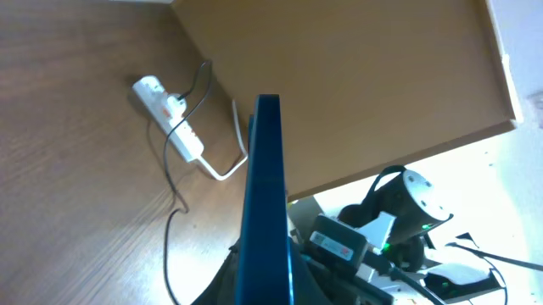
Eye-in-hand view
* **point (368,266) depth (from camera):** 20cm
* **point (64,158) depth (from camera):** 40cm
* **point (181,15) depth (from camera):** 90cm
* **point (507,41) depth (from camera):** 210cm
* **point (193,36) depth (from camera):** 92cm
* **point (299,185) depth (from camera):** 109cm
